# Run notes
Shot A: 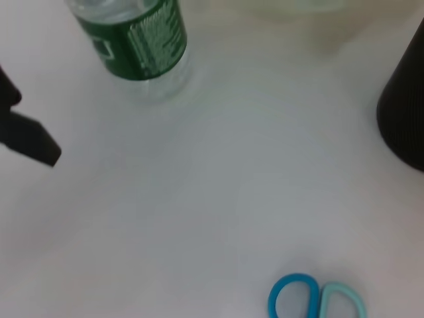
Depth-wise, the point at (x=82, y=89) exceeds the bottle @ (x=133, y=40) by 2.7 in.
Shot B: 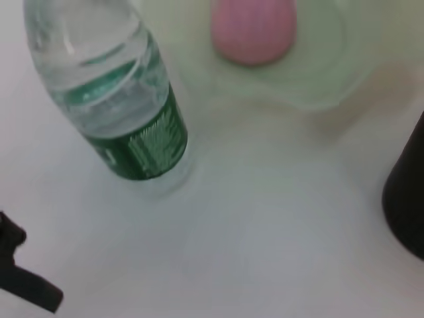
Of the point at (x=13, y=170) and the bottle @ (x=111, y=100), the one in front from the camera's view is the bottle @ (x=111, y=100).
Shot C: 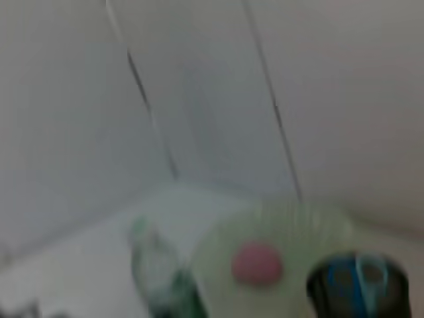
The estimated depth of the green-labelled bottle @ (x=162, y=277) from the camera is 15.7 in.
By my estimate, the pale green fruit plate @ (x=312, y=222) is 22.6 in from the camera.
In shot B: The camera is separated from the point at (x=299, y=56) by 12.3 in.
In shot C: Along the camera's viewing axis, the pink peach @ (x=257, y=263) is 19.8 in out.
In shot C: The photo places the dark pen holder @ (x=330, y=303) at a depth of 13.1 in.
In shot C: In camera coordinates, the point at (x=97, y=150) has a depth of 33.4 in.
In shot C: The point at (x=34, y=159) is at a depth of 30.8 in.
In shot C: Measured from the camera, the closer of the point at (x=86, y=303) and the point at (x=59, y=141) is the point at (x=86, y=303).
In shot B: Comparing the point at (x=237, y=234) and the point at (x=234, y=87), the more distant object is the point at (x=234, y=87).
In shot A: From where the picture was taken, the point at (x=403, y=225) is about 9.1 in away.
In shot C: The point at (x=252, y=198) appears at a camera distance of 29.4 in.
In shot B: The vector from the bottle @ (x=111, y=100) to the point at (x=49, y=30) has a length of 1.6 in.
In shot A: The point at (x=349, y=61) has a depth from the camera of 10.8 in.
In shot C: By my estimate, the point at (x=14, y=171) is 30.2 in from the camera.
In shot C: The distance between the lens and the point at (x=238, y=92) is 25.3 in.
